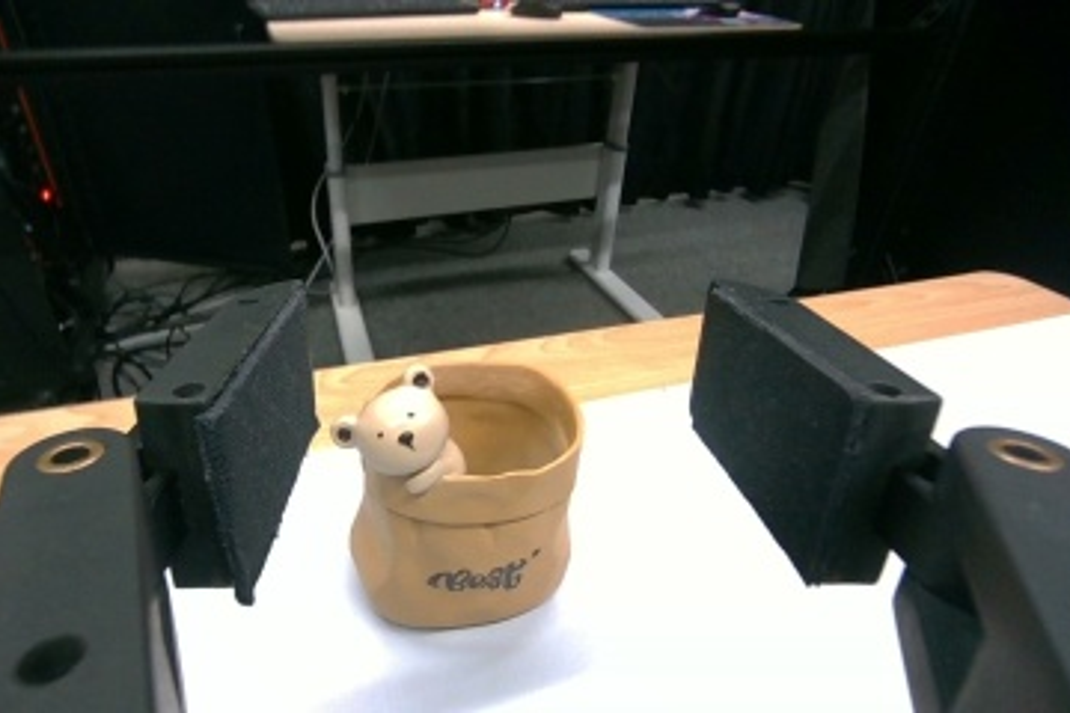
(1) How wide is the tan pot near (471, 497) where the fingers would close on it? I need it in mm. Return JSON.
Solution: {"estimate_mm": 71}
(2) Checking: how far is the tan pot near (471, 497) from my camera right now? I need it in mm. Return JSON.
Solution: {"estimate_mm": 205}
